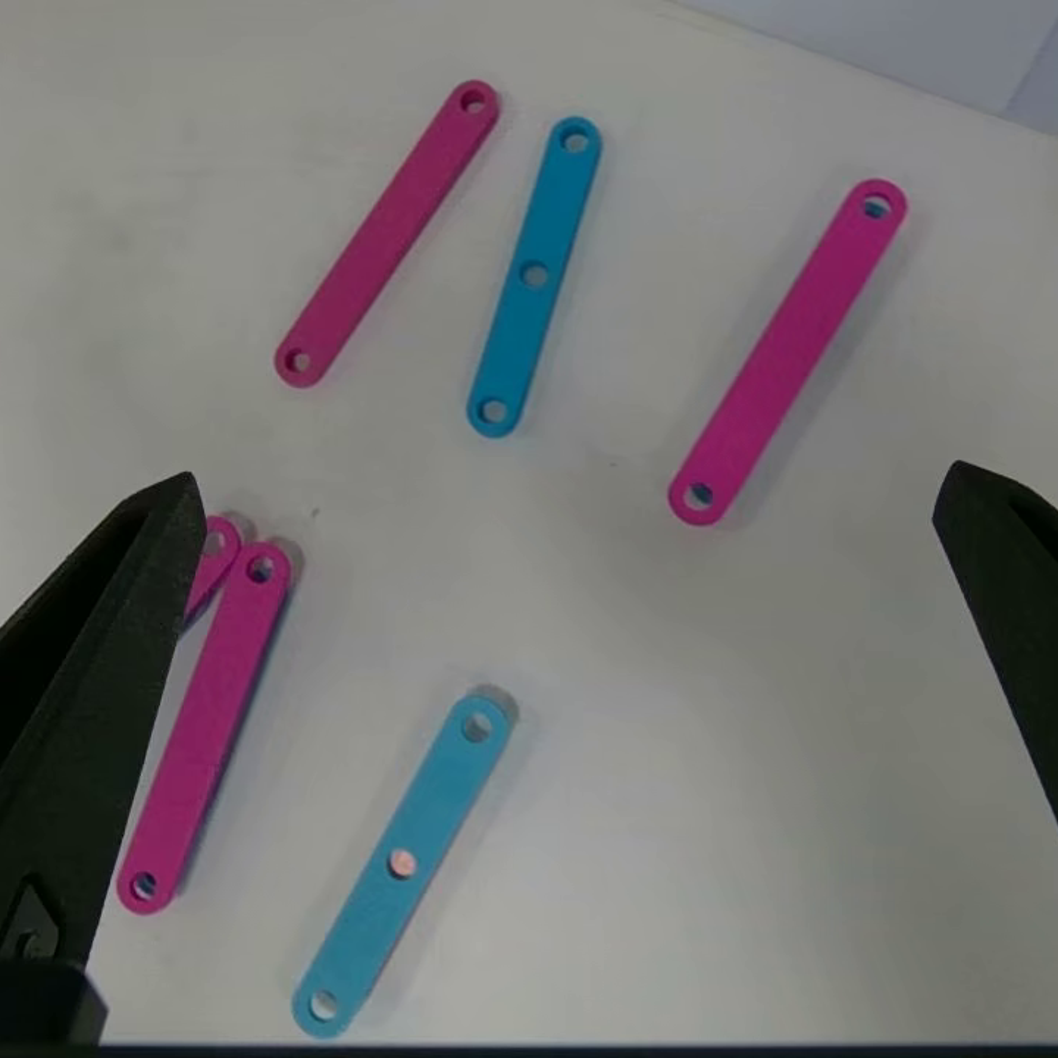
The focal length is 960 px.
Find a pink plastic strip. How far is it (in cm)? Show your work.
Location: (858, 237)
Opposite edges: (685, 519), (891, 183)
Size in pixels = sqrt((891 - 685)**2 + (519 - 183)**2) = 394 px
Real size ~ 13.0 cm
Distance = focal length * real size / size in pixels = 960 * 13.0 / 394 = 31.7 cm
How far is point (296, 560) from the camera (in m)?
0.335
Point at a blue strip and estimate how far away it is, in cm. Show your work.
Location: (570, 156)
Opposite edges: (486, 436), (583, 118)
Size in pixels = sqrt((583 - 486)**2 + (436 - 118)**2) = 332 px
Real size ~ 11.8 cm
Distance = focal length * real size / size in pixels = 960 * 11.8 / 332 = 34.1 cm
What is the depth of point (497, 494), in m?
0.329
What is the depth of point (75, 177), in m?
0.369
